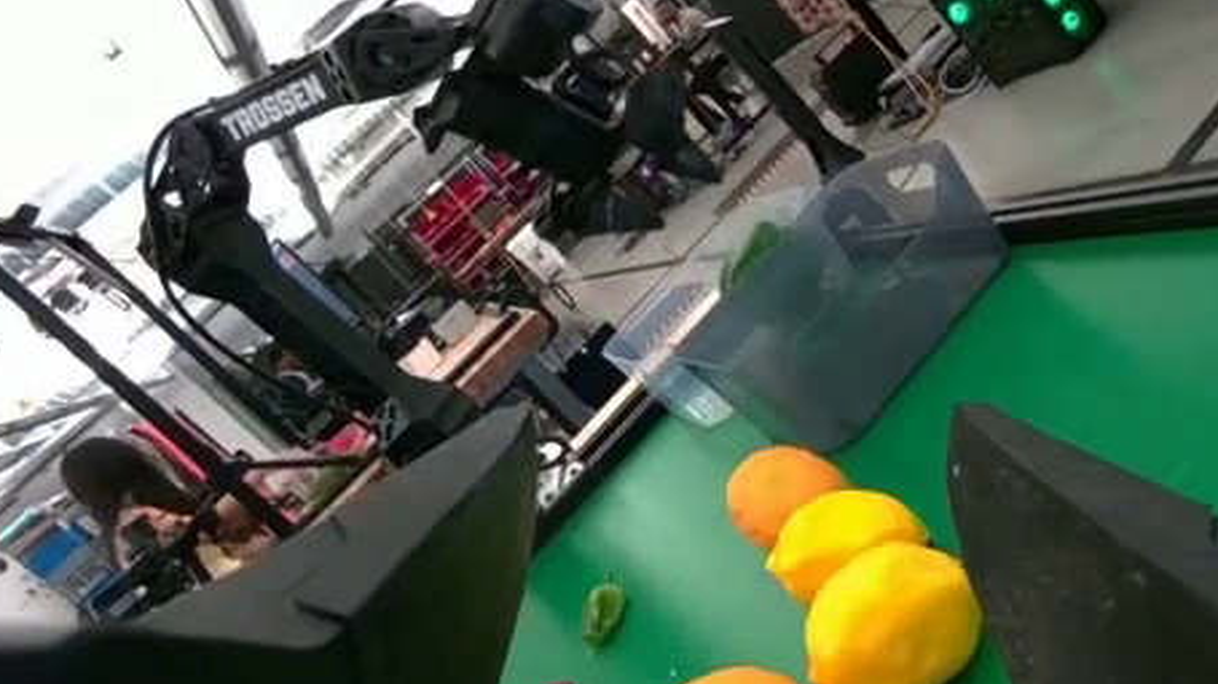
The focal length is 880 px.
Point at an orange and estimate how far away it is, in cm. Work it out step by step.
Location: (784, 476)
Endpoints: (736, 522), (817, 456)
Span in pixels = √((817 - 736)² + (522 - 456)²) = 104 px
Actual span ≈ 5.5 cm
Depth = focal length · actual span / span in pixels = 880 · 5.5 / 104 = 46.5 cm
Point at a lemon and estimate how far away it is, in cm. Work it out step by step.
Location: (843, 524)
Endpoints: (772, 571), (900, 503)
Span in pixels = √((900 - 772)² + (571 - 503)²) = 145 px
Actual span ≈ 6.5 cm
Depth = focal length · actual span / span in pixels = 880 · 6.5 / 145 = 39.4 cm
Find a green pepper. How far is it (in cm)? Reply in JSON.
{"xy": [604, 604], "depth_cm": 56.2}
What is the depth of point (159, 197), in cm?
67.8
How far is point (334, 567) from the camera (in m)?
0.067
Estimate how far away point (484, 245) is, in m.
4.547
